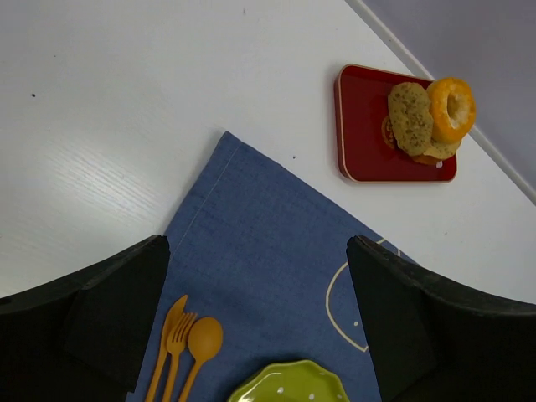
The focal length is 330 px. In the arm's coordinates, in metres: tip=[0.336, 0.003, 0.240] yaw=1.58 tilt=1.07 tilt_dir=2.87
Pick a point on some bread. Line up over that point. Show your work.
Bread: pixel (408, 100)
Spot straight below the gripper: (172, 242)
Error right in the image ≈ 0.313 m
Error up in the image ≈ 0.196 m
Image right, in the arm's axes = (cos(yaw), sin(yaw)) = (cos(1.58), sin(1.58)) = (-0.009, 1.000)
Image up, in the arm's axes = (-sin(yaw), cos(yaw)) = (-1.000, -0.009)
Move = error right × image right + error up × image up = 0.313 × (-0.009, 1.000) + 0.196 × (-1.000, -0.009) = (-0.199, 0.311) m
Target = tip + move = (0.336, 0.003) + (-0.199, 0.311) = (0.137, 0.314) m
Length of the move = √((-0.199)² + 0.311²) = 0.369 m
Already lined up (within 0.02 m)? 0.369 ≥ 0.02, so no
